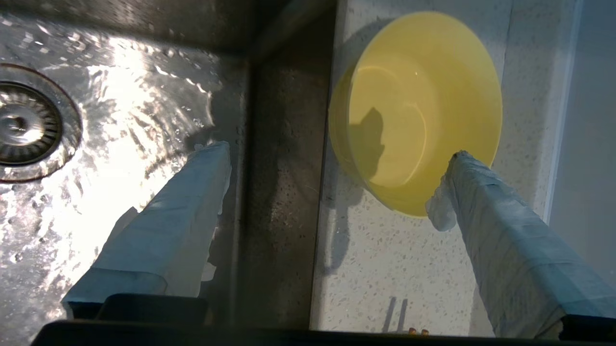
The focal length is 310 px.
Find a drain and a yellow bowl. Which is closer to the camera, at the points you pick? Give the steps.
Drain: pixel (39, 117), depth ~ 33.8 cm
Yellow bowl: pixel (416, 105), depth ~ 24.7 cm
Compare the depths: 24.7 < 33.8
Closer to the camera: yellow bowl
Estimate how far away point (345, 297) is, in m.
0.243
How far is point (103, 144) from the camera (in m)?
0.360
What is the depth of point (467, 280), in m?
0.291
